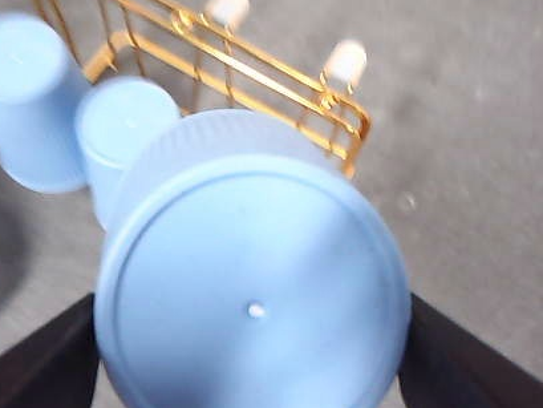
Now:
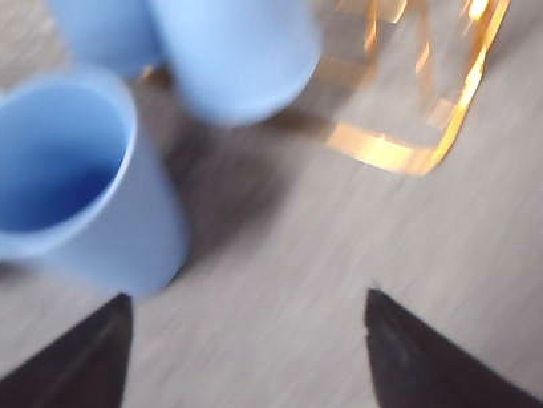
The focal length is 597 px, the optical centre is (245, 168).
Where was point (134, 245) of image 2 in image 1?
hidden
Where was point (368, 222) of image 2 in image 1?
hidden
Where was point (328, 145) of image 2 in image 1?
hidden
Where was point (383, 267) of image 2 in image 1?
hidden
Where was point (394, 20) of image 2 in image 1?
hidden
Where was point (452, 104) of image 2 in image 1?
hidden
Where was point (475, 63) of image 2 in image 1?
hidden
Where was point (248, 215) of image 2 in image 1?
hidden
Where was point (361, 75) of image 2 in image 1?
hidden
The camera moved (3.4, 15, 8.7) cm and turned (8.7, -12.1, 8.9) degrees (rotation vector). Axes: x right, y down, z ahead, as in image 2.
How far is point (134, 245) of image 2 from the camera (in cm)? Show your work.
In image 1: hidden, so can't triangulate
Depth by eye ≈ 26.9 cm
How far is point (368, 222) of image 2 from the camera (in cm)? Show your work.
In image 1: hidden, so can't triangulate
Depth by eye ≈ 31.5 cm
